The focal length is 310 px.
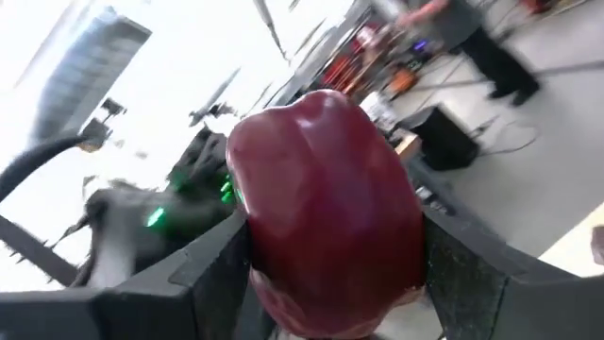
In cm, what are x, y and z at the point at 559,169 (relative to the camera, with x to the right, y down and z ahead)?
(161.2, -0.7, 188.4)

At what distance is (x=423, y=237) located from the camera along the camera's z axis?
0.304 ft

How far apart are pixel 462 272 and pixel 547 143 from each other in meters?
2.660

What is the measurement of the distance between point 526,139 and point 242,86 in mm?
2736

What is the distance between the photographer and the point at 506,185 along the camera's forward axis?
2160 mm

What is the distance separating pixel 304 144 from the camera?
3.55 inches

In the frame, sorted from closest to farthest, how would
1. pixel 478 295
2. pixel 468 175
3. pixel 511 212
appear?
1. pixel 478 295
2. pixel 511 212
3. pixel 468 175

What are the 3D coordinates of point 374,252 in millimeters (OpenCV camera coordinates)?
(21, 23, 88)

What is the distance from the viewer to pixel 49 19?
6.700 ft

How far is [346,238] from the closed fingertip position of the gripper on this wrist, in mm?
24

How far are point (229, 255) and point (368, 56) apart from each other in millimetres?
4375

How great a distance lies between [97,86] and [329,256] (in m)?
2.876

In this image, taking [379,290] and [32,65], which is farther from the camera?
[32,65]

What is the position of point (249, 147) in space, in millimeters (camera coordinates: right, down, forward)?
(-15, -7, 95)

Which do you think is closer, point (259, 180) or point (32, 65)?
point (259, 180)

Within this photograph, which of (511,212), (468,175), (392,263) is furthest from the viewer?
(468,175)

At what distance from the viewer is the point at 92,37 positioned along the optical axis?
7.535ft

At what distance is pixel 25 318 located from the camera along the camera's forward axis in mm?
35

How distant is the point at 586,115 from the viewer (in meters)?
2.005

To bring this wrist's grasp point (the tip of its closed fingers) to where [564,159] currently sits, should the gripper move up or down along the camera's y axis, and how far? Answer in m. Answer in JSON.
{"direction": "up", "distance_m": 0.091}

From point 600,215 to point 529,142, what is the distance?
6.746 feet

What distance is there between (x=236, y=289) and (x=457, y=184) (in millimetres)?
2901

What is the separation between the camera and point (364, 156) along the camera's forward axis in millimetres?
91

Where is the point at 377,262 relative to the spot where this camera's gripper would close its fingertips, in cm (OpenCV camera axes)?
(1.2, 0.8, -2.1)

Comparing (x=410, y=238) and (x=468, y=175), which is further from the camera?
(x=468, y=175)

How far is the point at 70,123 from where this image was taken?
7.682 ft

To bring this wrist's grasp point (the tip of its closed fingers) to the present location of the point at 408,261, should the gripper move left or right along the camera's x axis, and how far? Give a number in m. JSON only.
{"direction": "right", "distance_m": 0.022}
